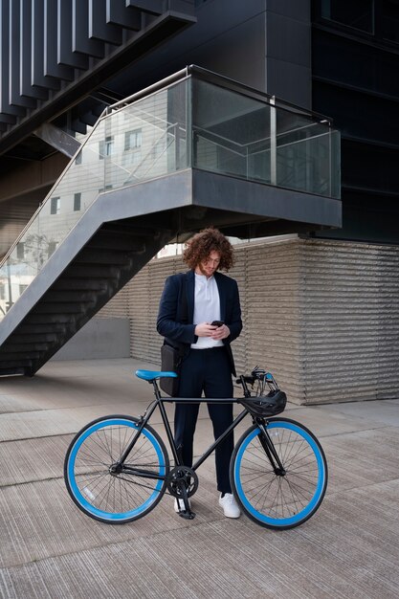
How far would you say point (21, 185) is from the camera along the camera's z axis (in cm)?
1641

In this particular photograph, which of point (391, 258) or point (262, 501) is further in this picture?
point (391, 258)

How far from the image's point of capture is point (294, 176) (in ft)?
23.7

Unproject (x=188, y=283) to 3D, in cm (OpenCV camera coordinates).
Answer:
(-8, -11, 395)

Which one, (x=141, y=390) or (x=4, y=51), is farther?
(x=4, y=51)

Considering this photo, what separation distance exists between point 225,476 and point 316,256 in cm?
518

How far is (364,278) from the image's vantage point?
29.4 ft

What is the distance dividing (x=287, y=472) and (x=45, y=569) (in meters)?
1.65

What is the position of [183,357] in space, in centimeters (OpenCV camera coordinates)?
(-11, 40, 388)

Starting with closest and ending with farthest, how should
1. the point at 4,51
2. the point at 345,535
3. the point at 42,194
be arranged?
1. the point at 345,535
2. the point at 4,51
3. the point at 42,194

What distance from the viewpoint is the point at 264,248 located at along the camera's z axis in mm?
8953

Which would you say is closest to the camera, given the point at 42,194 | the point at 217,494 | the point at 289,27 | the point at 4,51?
the point at 217,494

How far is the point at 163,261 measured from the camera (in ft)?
40.0

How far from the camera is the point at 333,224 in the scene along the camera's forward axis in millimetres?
7586

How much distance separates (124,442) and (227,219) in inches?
176

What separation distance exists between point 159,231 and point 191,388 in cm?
469

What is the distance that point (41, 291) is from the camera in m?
8.29

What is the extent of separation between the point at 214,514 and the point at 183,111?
4.36 m

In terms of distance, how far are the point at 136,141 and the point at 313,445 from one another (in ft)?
15.1

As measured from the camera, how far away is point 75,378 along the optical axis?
34.0 ft

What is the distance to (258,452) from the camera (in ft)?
12.6

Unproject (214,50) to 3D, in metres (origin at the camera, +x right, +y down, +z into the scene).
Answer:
(0.26, -4.26, 9.67)
